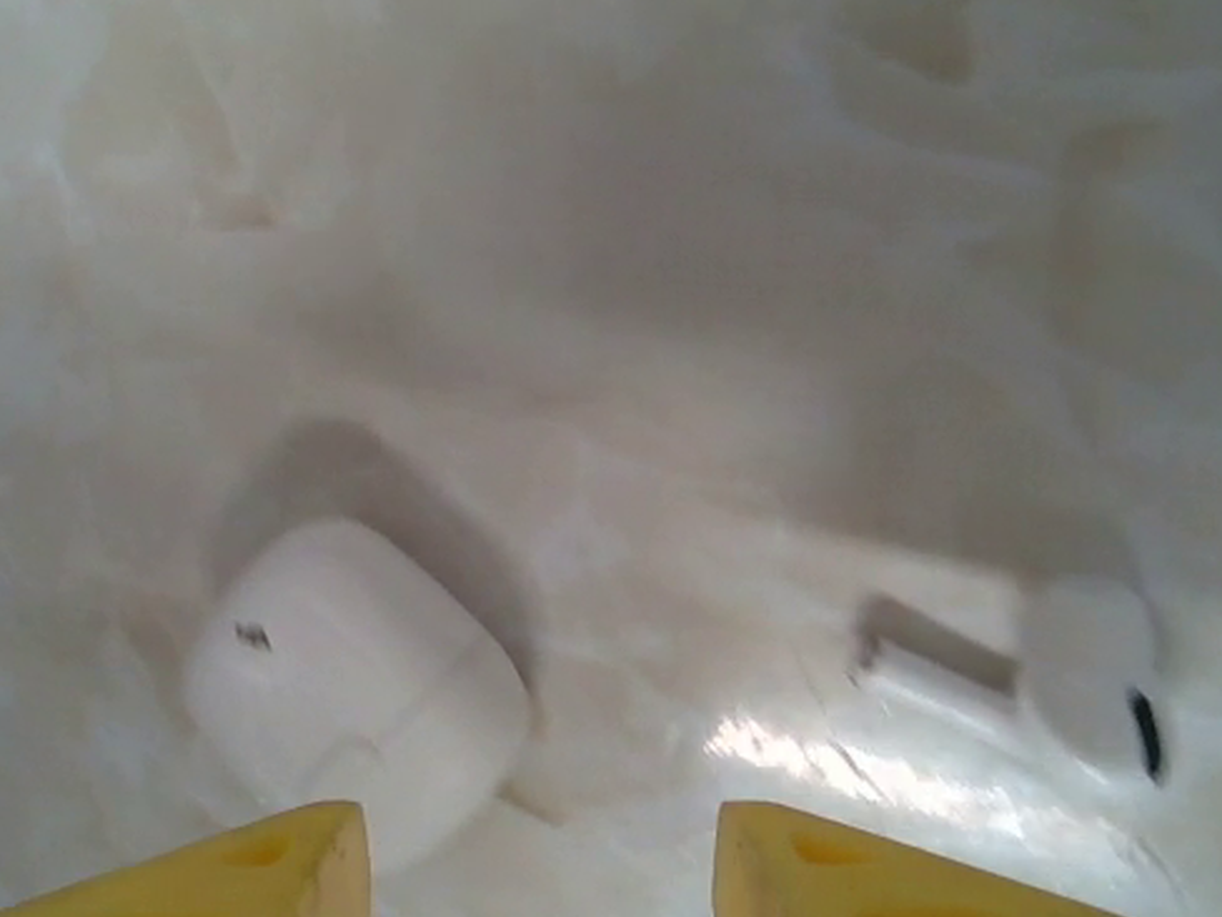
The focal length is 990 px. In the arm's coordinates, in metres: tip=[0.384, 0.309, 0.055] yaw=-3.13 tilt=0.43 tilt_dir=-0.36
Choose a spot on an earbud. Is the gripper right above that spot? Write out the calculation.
Earbud: at (1088, 667)
Spot straight below the gripper: (665, 655)
Error right in the picture ≈ 0.049 m
Error up in the picture ≈ 0.007 m
Picture right, in the arm's axes = (cos(yaw), sin(yaw)) = (cos(-3.13), sin(-3.13)) = (-1.000, -0.012)
Picture up, in the arm's axes = (-sin(yaw), cos(yaw)) = (0.012, -1.000)
Move = error right × picture right + error up × picture up = 0.049 × (-1.000, -0.012) + 0.007 × (0.012, -1.000) = (-0.049, -0.008) m
New position = tip + move = (0.384, 0.309) + (-0.049, -0.008) = (0.335, 0.301) m
Distance to move = √((-0.049)² + (-0.008)²) = 0.050 m
Lined up (within 0.02 m)? 0.050 ≥ 0.02, so no
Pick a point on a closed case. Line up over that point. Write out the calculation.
Closed case: at (349, 677)
Spot straight below the gripper: (665, 655)
Error right in the picture ≈ -0.035 m
Error up in the picture ≈ 0.000 m
Picture right, in the arm's axes = (cos(yaw), sin(yaw)) = (cos(-3.13), sin(-3.13)) = (-1.000, -0.012)
Picture up, in the arm's axes = (-sin(yaw), cos(yaw)) = (0.012, -1.000)
Move = error right × picture right + error up × picture up = -0.035 × (-1.000, -0.012) + 0.000 × (0.012, -1.000) = (0.035, 0.000) m
New position = tip + move = (0.384, 0.309) + (0.035, 0.000) = (0.419, 0.309) m
Distance to move = √(0.035² + 0.000²) = 0.035 m
Lined up already (within 0.02 m)? 0.035 ≥ 0.02, so no
